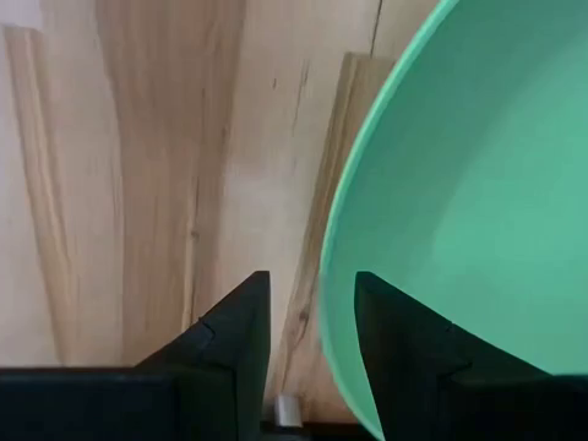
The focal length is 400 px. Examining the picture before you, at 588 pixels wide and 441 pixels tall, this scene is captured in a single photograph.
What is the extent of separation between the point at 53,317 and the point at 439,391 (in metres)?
0.159

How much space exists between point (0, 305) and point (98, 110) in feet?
0.312

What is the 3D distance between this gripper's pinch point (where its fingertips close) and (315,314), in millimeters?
67

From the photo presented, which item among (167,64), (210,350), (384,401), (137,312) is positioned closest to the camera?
(210,350)

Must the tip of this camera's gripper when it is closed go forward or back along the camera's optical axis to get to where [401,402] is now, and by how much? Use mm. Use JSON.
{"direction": "back", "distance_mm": 32}

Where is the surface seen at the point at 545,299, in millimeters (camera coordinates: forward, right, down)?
(174, 109, 34)

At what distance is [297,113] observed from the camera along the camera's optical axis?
0.131 m

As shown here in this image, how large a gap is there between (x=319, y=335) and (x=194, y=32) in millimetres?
131

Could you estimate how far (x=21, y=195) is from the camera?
135 millimetres

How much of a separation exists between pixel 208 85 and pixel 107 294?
94 mm

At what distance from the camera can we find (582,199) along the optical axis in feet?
0.510

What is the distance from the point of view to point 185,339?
6.7cm

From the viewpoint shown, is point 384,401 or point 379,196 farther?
point 379,196

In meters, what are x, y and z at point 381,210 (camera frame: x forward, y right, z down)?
(0.146, 0.032, -0.004)

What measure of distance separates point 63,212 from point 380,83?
11.9 centimetres

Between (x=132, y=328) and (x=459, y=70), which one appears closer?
(x=459, y=70)

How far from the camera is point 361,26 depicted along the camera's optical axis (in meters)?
0.121

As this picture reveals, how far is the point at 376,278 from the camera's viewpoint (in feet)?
0.331

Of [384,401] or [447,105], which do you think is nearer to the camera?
[384,401]

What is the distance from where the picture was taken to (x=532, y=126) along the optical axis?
141 millimetres

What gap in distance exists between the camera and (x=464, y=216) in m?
0.154

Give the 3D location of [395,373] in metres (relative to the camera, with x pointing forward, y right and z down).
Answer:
(0.079, 0.020, 0.030)

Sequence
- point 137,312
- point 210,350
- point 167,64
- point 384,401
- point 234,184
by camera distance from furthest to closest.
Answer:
point 137,312, point 234,184, point 167,64, point 384,401, point 210,350

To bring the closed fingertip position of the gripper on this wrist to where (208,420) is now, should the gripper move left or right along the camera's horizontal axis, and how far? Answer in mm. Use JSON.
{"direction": "left", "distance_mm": 18}

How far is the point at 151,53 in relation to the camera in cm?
11.9

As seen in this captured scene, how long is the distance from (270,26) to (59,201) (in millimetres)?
94

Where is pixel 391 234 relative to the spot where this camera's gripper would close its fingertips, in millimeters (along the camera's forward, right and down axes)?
(42, 30, -15)
